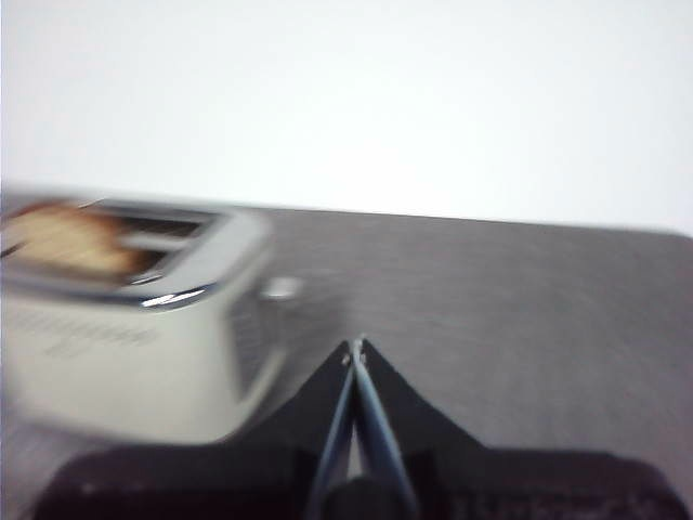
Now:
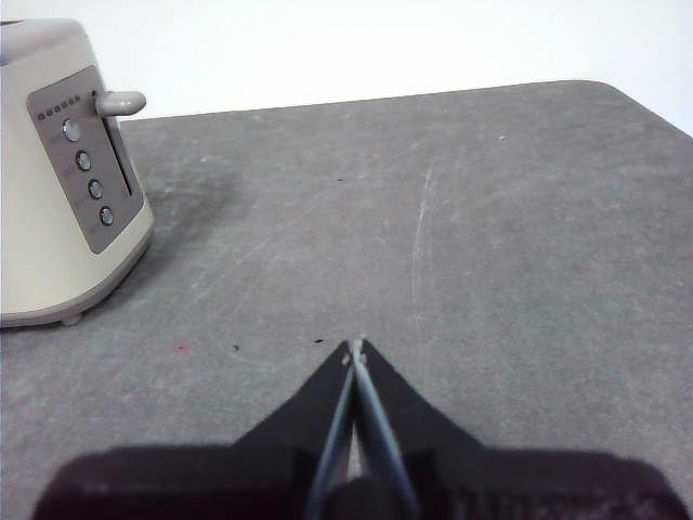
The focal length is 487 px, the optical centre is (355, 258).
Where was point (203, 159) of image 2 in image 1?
[320, 271]
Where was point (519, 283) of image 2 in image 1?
hidden
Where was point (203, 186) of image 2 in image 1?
[318, 307]
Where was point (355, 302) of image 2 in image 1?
hidden
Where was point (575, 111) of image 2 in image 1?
[667, 277]
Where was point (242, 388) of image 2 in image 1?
out of view
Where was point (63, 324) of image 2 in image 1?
hidden
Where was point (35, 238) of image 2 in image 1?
[207, 398]
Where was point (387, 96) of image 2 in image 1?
[487, 219]
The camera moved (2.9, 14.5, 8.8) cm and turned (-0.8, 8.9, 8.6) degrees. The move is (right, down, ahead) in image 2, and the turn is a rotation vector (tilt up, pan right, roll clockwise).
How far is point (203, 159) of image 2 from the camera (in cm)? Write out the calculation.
Match in image 1: (320, 271)
Lens distortion: small
Without the rotation = (320, 271) rotated by (0.8, -8.9, -8.6) degrees = (245, 275)
Shift in y = 275 - 159 = 116 px
Pixels from centre = 275 - 258 = 17 px
Depth = (focal length * move down - pixels from centre * move ahead) / shift = (487 * 14.5 - 17 * 8.8) / 116 = (7061.5 - 149.6) / 116 = 6911.9 / 116 = 59.6 cm
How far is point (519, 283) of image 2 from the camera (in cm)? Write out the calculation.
Match in image 1: hidden, so can't triangulate
Depth: about 33.8 cm
